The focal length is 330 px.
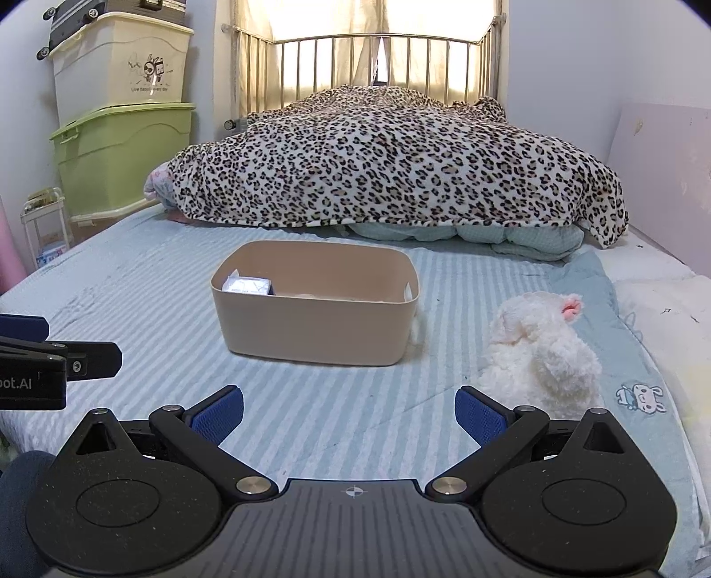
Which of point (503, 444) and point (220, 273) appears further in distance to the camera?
point (220, 273)

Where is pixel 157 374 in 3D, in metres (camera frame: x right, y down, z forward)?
(-0.300, 0.093, 0.440)

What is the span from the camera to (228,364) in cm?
47.4

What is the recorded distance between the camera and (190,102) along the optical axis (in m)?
1.384

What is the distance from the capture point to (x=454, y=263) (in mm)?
812

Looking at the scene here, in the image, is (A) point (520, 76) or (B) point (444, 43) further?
(B) point (444, 43)

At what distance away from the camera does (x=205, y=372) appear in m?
0.455

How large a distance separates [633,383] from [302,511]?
61.2 centimetres

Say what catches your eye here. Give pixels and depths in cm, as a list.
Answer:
- leopard-print blanket [391, 160]: 80.6 cm
- silver packet [247, 285]: 43.9 cm
- beige plastic bin [318, 329]: 44.9 cm
- white plush toy [540, 356]: 33.0 cm
- metal rail [377, 35]: 158.2 cm

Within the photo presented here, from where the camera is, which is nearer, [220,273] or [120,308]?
[220,273]

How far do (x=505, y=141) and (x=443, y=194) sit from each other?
244 mm

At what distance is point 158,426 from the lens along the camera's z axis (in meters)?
0.075

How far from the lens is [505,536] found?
4.1cm

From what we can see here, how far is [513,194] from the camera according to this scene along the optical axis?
0.759 metres

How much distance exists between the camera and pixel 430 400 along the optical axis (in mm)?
426

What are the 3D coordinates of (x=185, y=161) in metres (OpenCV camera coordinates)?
(-0.597, -0.542, 0.987)

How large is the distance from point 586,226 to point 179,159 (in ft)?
4.480

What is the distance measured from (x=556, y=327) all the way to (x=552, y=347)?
0.130ft
